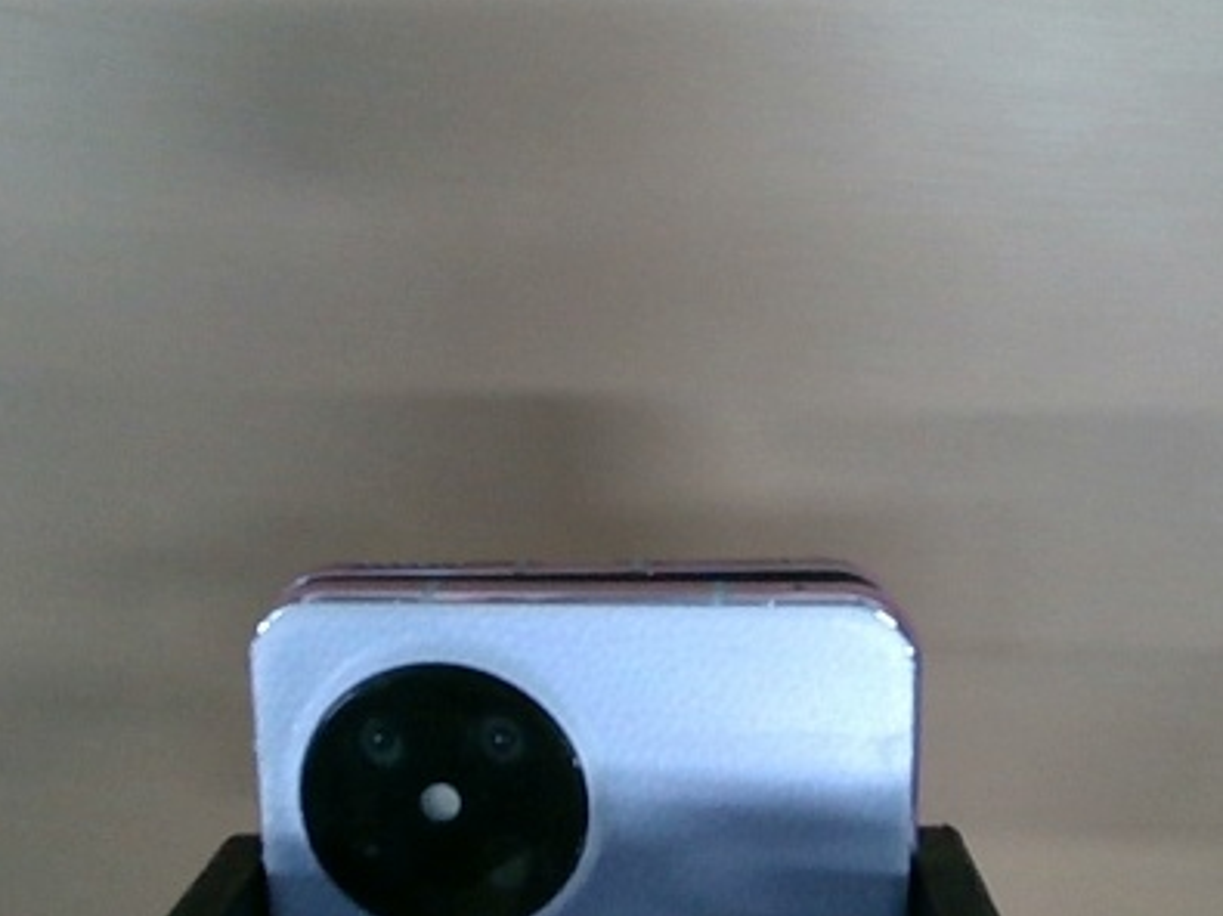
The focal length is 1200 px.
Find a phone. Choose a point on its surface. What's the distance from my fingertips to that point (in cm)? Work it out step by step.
Where the fingertips would meet: pixel (594, 864), depth ≈ 16.4 cm
Phone: pixel (586, 812), depth ≈ 12.8 cm
Ahead = object depth − fingertip depth = 12.8 − 16.4 = -3.6 cm
Right of the fingertips ≈ 0.2 cm
Down from the fingertips ≈ -1.9 cm
Total distance = √(ahead² + right² + down²) = √((-3.6)² + 0.2² + (-1.9)²) = 4.1 cm
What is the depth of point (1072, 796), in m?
0.246
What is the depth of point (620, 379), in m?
0.226
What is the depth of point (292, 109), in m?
0.215
